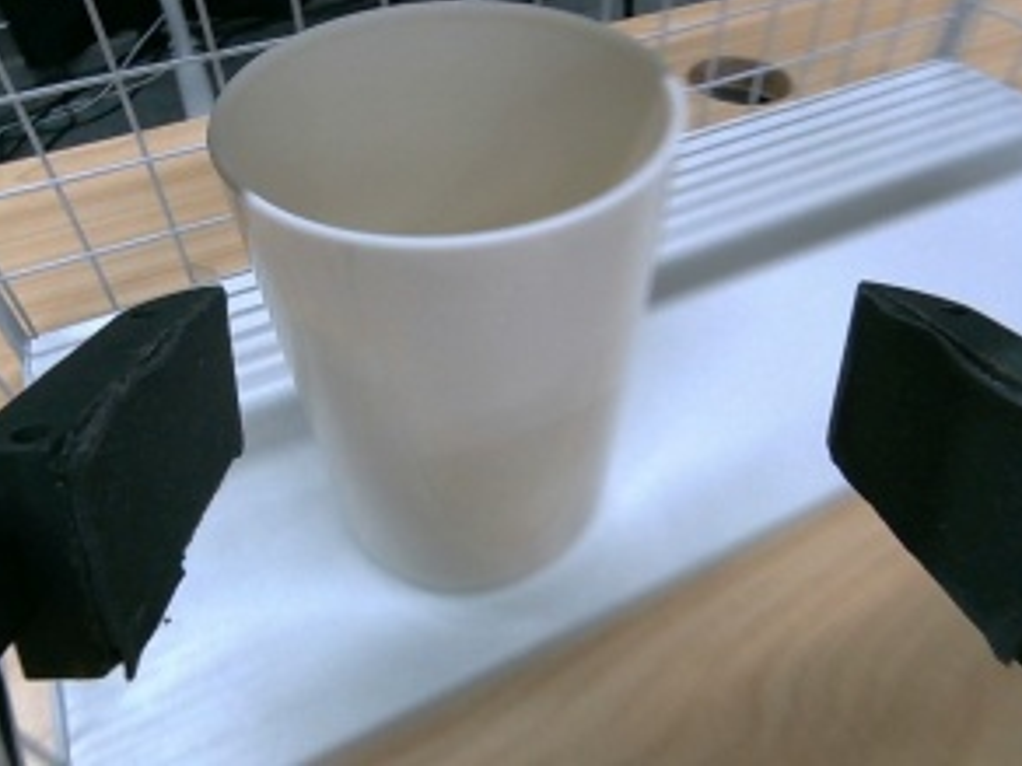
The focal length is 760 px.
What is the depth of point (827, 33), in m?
0.395
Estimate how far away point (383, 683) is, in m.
0.157
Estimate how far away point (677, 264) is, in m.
0.247
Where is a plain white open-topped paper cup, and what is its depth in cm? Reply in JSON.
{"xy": [453, 285], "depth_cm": 10.1}
